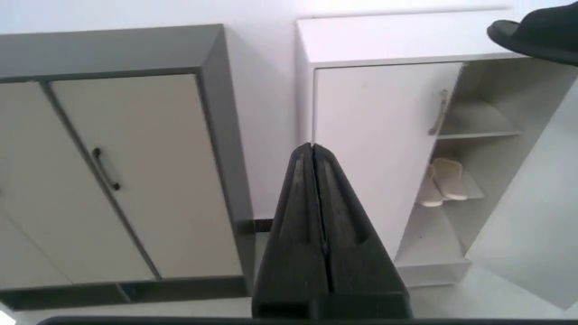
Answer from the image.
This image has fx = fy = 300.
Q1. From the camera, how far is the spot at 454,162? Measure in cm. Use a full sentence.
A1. The estimated depth of the spot at 454,162 from the camera is 79.6 cm.

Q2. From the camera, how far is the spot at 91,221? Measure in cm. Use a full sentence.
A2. The estimated depth of the spot at 91,221 from the camera is 64.6 cm.

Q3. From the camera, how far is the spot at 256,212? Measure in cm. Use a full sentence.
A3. The estimated depth of the spot at 256,212 from the camera is 104.0 cm.

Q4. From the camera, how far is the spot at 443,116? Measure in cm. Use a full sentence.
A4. The estimated depth of the spot at 443,116 from the camera is 51.4 cm.

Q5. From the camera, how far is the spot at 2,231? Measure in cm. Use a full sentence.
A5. The estimated depth of the spot at 2,231 from the camera is 64.7 cm.

